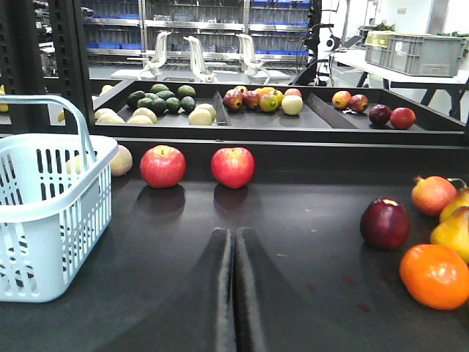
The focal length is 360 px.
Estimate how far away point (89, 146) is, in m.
0.508
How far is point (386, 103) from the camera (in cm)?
158.5
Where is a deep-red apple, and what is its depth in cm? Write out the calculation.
Position in the image: (163, 161)
Opposite edges: (140, 166), (185, 166)
Size in pixels = 185 − 140 = 45 px
True size ≈ 9.7 cm
Depth = focal length × true size / size in pixels = 360 × 9.7 / 45 = 77.6 cm
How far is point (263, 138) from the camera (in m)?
1.010
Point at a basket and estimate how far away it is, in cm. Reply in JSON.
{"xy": [54, 188], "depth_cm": 66.9}
